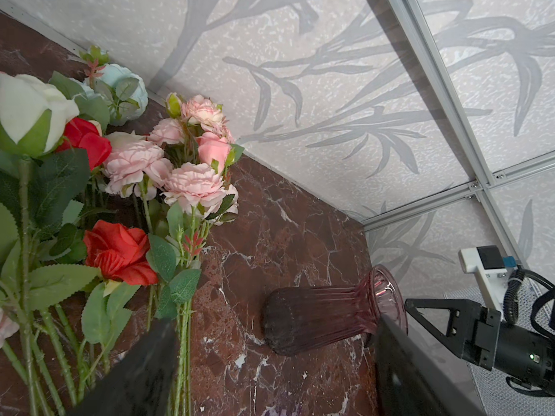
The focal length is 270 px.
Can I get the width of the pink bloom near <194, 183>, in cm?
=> 6.4cm
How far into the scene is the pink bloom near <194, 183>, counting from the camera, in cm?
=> 30.3cm
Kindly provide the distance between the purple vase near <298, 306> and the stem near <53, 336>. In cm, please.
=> 31.6cm
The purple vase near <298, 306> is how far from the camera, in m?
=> 0.441m
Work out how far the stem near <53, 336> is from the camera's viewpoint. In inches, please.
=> 9.7in
